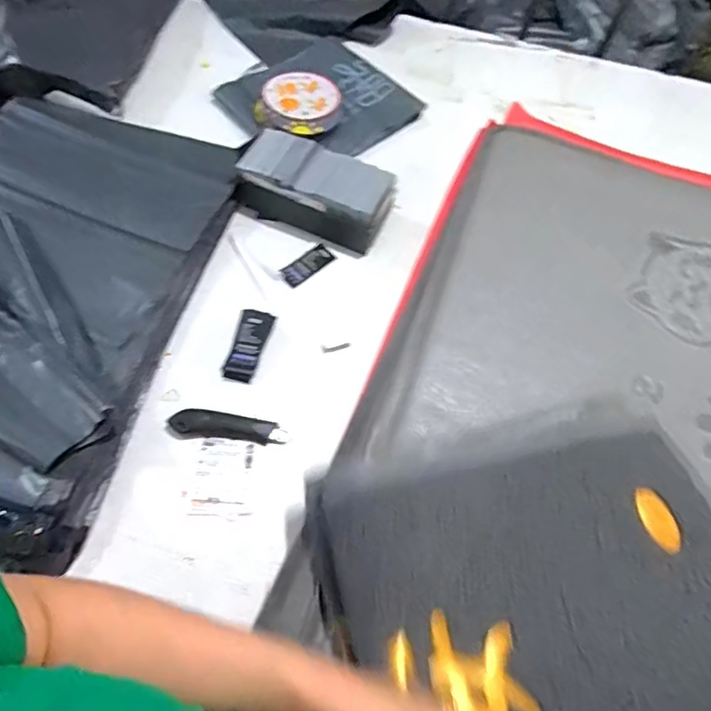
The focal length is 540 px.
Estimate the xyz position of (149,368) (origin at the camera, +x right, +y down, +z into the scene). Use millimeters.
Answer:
(-270, 17, 696)

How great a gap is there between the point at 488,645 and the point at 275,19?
110.8 centimetres

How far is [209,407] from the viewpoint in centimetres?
70.1

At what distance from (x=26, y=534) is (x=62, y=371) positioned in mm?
200

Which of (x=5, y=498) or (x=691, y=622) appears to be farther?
(x=5, y=498)

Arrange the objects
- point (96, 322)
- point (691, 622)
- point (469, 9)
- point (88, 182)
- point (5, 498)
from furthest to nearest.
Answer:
point (469, 9) > point (88, 182) > point (96, 322) > point (5, 498) > point (691, 622)

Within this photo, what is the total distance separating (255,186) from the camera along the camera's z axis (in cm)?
80.0

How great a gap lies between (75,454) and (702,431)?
2.437 ft

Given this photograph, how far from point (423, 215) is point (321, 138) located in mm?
213

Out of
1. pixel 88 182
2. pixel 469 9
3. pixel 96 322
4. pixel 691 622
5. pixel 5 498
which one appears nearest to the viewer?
pixel 691 622

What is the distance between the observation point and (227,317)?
737mm

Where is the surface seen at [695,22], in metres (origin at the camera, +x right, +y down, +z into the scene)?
(1.019, -1.002, 1.659)

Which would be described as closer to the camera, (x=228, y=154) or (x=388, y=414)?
(x=388, y=414)

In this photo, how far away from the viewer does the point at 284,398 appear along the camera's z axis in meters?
0.713

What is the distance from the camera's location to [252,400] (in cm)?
70.9

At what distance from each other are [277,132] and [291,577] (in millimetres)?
633

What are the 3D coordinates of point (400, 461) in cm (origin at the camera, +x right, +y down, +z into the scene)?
(4.6, 10.9, 55.9)

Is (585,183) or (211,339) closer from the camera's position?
(211,339)

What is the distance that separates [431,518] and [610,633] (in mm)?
186

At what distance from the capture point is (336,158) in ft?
2.675

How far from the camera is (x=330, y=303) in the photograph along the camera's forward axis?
0.778 meters

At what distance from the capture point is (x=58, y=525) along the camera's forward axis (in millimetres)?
588

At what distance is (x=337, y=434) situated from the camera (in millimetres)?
692
